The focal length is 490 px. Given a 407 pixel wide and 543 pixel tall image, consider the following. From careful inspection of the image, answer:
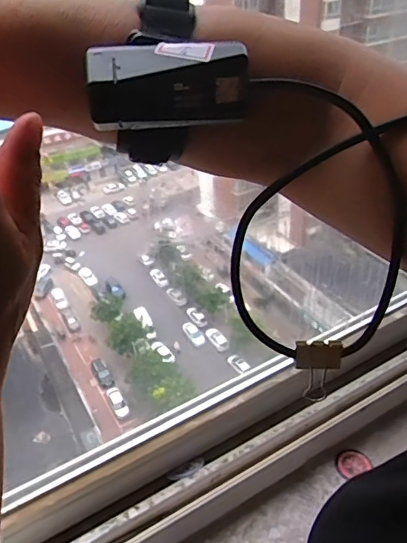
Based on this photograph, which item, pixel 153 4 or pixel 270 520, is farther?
pixel 270 520

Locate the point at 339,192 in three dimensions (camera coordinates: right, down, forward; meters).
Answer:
(0.073, -0.042, 0.264)

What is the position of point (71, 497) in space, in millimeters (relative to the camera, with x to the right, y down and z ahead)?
(-134, 229, 497)

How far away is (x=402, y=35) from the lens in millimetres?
389

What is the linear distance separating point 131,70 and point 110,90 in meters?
0.01

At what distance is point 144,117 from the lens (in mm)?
209

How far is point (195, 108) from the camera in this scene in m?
0.21

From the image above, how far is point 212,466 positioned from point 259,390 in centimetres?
10.1

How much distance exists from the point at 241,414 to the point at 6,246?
43.9 centimetres

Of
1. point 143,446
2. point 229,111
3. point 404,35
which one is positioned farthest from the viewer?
point 143,446

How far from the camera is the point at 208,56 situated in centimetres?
20.6

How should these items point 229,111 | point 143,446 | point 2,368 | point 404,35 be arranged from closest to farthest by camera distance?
point 2,368 → point 229,111 → point 404,35 → point 143,446

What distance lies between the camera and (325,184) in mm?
269

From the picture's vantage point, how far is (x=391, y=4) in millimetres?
342

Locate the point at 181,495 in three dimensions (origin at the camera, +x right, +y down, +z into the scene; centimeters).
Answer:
(-2.4, 24.6, 53.5)

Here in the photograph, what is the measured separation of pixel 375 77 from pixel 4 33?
187 mm

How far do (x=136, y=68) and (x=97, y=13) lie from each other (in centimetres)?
5.5

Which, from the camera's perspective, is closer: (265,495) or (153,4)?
(153,4)

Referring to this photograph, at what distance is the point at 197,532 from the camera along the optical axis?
0.54m

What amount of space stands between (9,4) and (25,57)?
2.2cm

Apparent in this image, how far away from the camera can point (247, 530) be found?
1.789 ft

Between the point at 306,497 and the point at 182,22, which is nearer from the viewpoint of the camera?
the point at 182,22

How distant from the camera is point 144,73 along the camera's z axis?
19.9 centimetres
